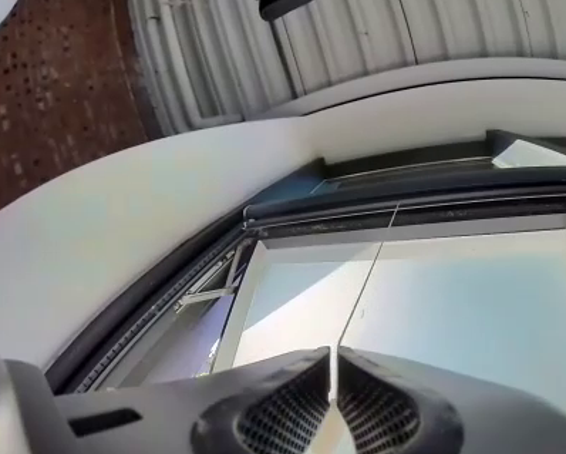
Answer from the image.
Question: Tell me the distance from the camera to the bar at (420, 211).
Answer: 35.7 cm

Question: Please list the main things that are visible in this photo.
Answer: The photo shows a gripper with dark textured pads, a thin line resembling a cord, a dark-edged frame around a pale panel, a light curved surface, a ridged pale surface and a reddish-brown area.

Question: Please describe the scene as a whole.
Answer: A gripper with dark, textured pads is positioned in front of a pale panel set within a dark-edged frame. A smooth, light-coloured curved surface surrounds the frame. Beyond it are a pale ridged surface and a reddish-brown area with dark spots.

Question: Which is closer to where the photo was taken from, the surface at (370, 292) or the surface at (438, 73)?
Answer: the surface at (370, 292)

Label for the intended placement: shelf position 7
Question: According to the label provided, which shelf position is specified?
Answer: Shelf position 7

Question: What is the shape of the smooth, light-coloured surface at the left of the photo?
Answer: It is curved, sweeping in a broad arc.

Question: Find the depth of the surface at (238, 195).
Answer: 68.1 cm

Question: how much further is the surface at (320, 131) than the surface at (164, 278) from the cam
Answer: 68.4 cm

